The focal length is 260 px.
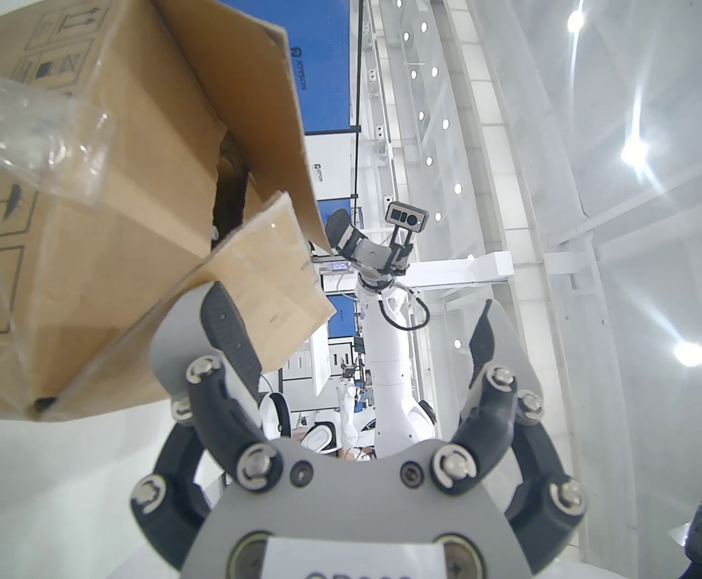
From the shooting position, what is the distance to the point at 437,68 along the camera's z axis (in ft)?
17.927

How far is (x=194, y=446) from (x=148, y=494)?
0.051 feet

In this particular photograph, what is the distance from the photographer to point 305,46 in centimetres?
196.1

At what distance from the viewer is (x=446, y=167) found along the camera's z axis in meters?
5.550

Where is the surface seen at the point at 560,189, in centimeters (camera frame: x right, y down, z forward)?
(312.7, -154.5, 393.2)

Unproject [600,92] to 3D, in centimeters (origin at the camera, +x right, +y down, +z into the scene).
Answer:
(319.4, -260.7, 310.1)

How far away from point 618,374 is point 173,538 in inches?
196.92

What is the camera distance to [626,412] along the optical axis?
127.15 inches

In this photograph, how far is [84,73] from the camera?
0.105 meters

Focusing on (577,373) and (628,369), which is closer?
(628,369)

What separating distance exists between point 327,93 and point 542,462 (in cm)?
299.1

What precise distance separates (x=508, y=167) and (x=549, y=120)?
0.886 meters

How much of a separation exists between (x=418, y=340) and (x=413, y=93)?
610.0 centimetres

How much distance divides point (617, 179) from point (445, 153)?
3.259 metres

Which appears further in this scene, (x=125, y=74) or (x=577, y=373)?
(x=577, y=373)

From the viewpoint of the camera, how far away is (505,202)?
451.6 cm

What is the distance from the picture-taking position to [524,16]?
388.9 cm

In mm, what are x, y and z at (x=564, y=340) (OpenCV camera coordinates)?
(3384, 842, 4190)

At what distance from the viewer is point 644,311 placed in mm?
2986

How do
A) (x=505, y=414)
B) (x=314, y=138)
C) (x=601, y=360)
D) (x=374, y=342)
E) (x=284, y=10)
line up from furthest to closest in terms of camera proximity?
1. (x=601, y=360)
2. (x=314, y=138)
3. (x=284, y=10)
4. (x=374, y=342)
5. (x=505, y=414)

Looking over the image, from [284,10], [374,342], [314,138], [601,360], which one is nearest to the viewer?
[374,342]

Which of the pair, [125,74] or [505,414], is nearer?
[505,414]

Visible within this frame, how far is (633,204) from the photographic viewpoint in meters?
2.953
